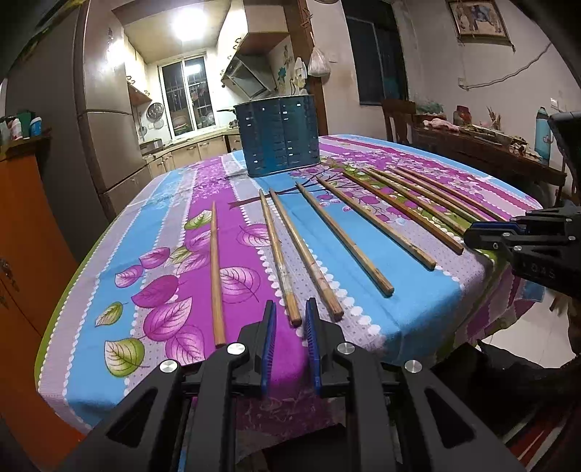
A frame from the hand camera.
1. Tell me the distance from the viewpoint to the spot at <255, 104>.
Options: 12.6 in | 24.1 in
12.6 in
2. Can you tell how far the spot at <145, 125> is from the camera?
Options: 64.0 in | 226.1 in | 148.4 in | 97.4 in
97.4 in
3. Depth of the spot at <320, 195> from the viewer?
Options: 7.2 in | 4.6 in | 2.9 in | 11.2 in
11.2 in
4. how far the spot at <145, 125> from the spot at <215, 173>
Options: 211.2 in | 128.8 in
128.8 in
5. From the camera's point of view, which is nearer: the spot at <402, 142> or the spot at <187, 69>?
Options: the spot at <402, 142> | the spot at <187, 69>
the spot at <402, 142>
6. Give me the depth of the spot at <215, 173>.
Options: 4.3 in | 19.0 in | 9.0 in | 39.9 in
19.0 in
